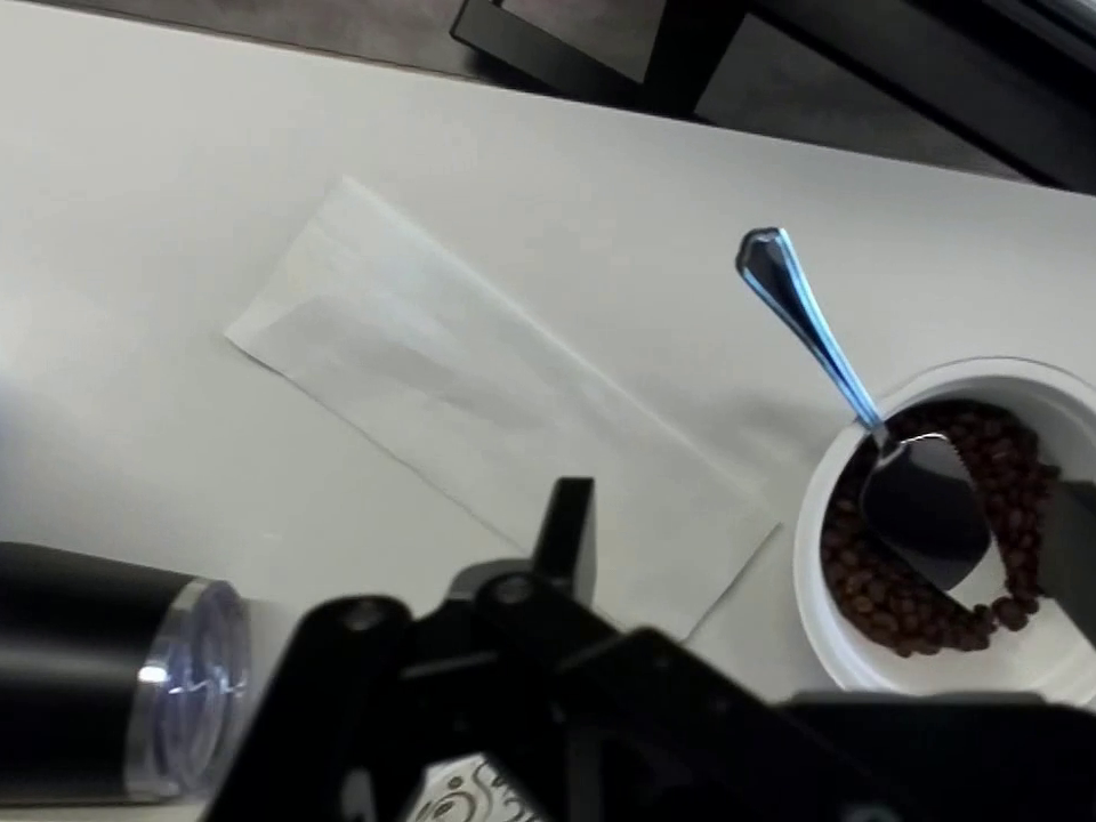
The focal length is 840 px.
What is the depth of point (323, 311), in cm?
34.9
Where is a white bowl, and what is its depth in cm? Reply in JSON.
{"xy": [1041, 660], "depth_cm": 37.1}
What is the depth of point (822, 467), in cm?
32.1
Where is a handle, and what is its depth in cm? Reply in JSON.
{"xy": [767, 264], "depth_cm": 27.2}
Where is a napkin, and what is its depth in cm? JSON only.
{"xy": [392, 332], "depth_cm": 35.3}
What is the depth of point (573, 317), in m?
0.36
